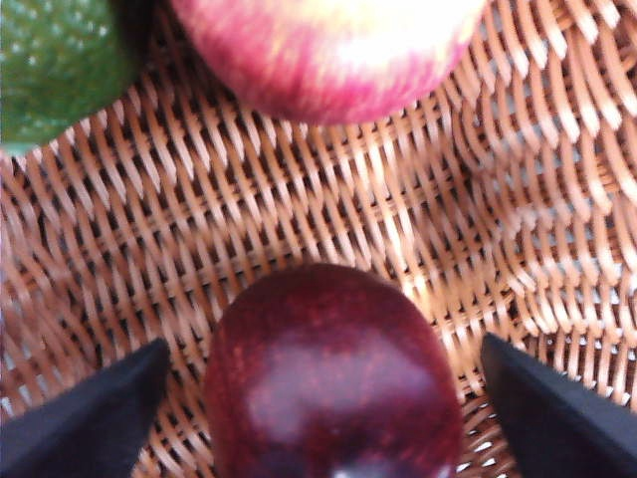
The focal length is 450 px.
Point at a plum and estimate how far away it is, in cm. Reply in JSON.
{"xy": [333, 378], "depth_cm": 9.0}
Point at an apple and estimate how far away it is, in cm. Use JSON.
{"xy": [328, 51], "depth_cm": 8.1}
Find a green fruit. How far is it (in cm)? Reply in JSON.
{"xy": [55, 65], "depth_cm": 9.6}
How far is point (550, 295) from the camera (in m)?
0.141
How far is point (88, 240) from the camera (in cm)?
13.7
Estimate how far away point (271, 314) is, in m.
0.101
